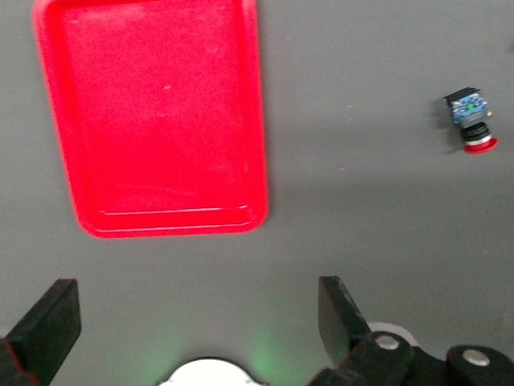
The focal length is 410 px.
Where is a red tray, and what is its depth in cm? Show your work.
Position in the image: (154, 102)
Endpoints: (54, 118), (262, 99)
Span in the image = sqrt((262 - 54)**2 + (118 - 99)**2) = 209 px
True span ~ 26.9 cm
Distance = focal length * true span / span in the image = 410 * 26.9 / 209 = 52.8 cm
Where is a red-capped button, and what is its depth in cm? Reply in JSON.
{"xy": [469, 118], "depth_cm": 49.7}
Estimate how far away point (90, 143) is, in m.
0.56
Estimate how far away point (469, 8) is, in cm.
48.1
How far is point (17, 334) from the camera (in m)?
0.12
